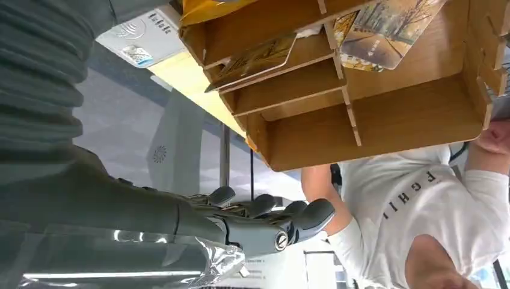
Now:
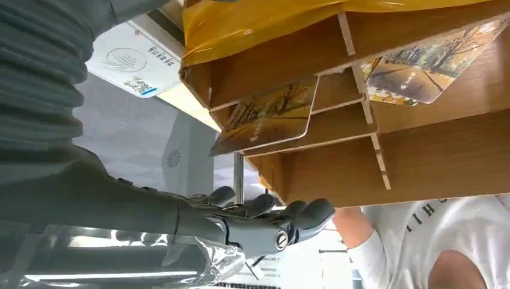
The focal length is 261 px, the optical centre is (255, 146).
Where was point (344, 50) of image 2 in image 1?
[317, 9]
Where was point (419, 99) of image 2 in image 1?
[384, 65]
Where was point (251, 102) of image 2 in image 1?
[240, 57]
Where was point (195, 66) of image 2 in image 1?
[192, 26]
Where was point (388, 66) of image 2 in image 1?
[357, 34]
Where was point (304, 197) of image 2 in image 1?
[286, 159]
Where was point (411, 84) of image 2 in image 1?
[376, 51]
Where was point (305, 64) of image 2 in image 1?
[286, 23]
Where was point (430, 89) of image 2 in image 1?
[392, 55]
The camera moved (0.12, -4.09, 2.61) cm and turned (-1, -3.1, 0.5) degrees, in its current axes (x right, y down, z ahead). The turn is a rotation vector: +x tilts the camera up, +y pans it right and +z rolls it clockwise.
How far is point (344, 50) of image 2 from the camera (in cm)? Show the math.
Match in image 1: (317, 9)
Lens distortion: small
With the camera's turn undone = (317, 9) rotated by (1, 3.1, -0.5) degrees = (332, 0)
Parallax in y = 0 - 50 = -50 px
Pixels from centre = 0 - 146 = -146 px
Depth = (focal length * move down - pixels from centre * move ahead) / parallax = (261 * (-4.09) - (-146) * 2.61) / (-50) = (-1067.49 - (-381.06)) / (-50) = -686.43 / (-50) = 13.7 cm
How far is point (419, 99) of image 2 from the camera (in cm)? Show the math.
Match in image 1: (384, 65)
Lens distortion: small
With the camera's turn undone = (384, 65) rotated by (1, 3.1, -0.5) degrees = (402, 56)
Parallax in y = 56 - 99 = -43 px
Pixels from centre = 56 - 146 = -90 px
Depth = (focal length * move down - pixels from centre * move ahead) / parallax = (261 * (-4.09) - (-90) * 2.61) / (-43) = (-1067.49 - (-234.9)) / (-43) = -832.59 / (-43) = 19.4 cm
